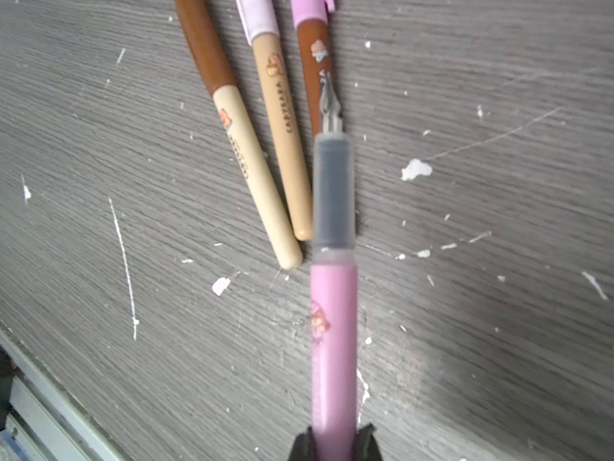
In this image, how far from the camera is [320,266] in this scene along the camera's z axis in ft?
0.296

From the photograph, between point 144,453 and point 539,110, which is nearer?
point 539,110

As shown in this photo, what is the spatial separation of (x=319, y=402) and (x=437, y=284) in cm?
6.3

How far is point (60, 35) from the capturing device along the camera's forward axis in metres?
0.259

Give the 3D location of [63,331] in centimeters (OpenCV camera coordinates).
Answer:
(-15.9, 6.2, 26.2)

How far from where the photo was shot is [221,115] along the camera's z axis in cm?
17.1

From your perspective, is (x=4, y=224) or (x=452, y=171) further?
(x=4, y=224)

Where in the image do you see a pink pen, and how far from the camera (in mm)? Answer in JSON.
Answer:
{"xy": [333, 338], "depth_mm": 89}

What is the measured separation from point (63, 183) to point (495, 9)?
0.260m

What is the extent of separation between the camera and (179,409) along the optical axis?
7.99 inches

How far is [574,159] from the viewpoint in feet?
0.356

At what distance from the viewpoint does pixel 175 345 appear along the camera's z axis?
0.204 m

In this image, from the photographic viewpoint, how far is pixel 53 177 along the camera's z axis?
0.265m

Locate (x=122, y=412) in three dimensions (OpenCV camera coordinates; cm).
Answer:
(-10.6, 10.0, 22.9)

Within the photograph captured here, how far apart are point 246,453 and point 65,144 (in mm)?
211

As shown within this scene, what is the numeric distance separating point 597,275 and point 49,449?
13.00 inches

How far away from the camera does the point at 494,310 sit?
0.121 meters

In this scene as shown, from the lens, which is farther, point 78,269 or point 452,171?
point 78,269
